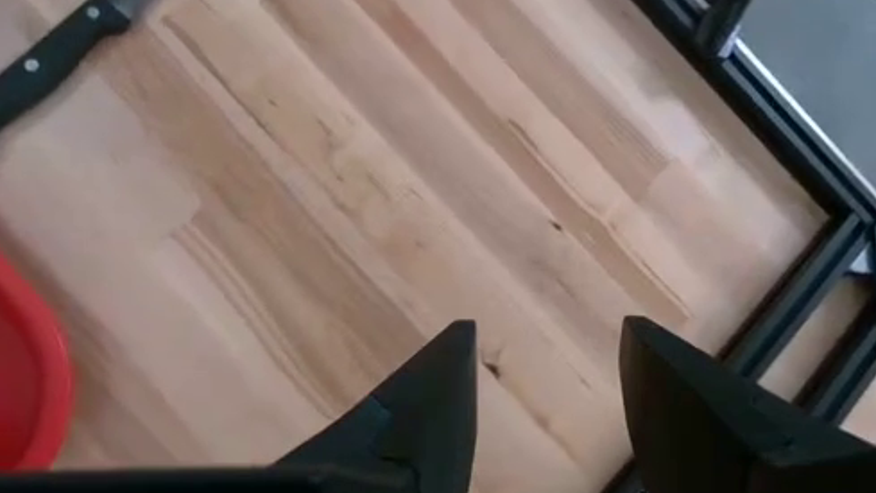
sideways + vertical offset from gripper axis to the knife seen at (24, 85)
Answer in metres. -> You'd move 0.240 metres left and 0.029 metres up.
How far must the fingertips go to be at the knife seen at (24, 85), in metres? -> 0.312 metres in a straight line.
